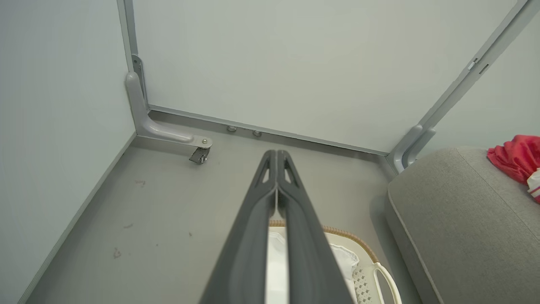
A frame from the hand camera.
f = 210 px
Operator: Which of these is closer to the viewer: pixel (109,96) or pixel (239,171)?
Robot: Comparing how far pixel (109,96) and pixel (239,171) are from the camera, the nearer is pixel (109,96).
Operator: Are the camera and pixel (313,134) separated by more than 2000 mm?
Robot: No.
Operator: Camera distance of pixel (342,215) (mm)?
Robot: The camera's distance to pixel (342,215) comes out to 651 mm.
